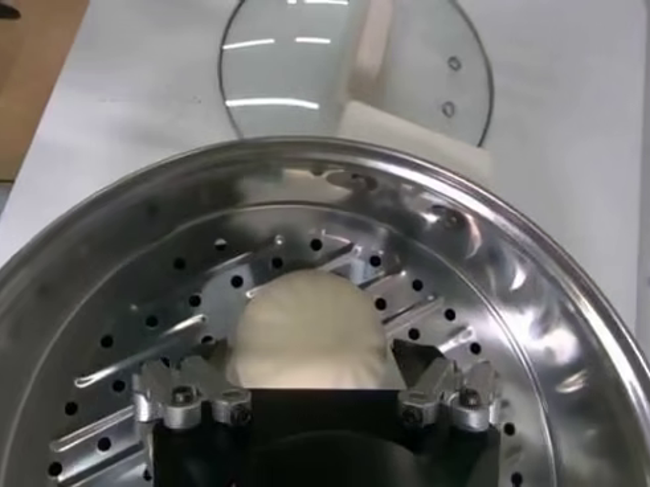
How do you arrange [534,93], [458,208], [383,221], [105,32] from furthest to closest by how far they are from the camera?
1. [534,93]
2. [105,32]
3. [383,221]
4. [458,208]

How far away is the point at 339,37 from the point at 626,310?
398 mm

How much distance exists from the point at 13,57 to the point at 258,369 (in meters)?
1.36

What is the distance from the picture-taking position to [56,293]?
18.6 centimetres

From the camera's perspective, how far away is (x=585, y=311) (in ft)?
0.63

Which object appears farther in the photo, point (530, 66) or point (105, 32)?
point (530, 66)

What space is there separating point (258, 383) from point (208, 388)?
7.7 centimetres

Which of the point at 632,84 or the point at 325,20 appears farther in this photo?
the point at 632,84

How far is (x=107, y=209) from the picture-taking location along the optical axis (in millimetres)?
169

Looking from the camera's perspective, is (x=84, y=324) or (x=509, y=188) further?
(x=509, y=188)

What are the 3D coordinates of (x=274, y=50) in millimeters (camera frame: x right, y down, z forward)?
(-53, -199, 445)

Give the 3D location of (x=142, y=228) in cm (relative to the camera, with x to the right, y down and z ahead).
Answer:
(-10.1, -0.8, 23.2)

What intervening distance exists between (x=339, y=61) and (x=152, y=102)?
0.19m

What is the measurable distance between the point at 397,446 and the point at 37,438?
17.8 centimetres

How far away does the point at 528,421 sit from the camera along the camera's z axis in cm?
22.2

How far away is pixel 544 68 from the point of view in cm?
49.7

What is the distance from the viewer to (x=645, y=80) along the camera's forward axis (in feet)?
1.70

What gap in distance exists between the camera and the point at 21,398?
0.630 ft

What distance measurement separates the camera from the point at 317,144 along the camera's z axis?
0.20 m

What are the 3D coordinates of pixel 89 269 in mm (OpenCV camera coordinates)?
(-121, 13, 212)

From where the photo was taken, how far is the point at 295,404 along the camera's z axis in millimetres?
151

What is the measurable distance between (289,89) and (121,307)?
0.969 ft

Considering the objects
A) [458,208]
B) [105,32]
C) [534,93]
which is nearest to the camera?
[458,208]
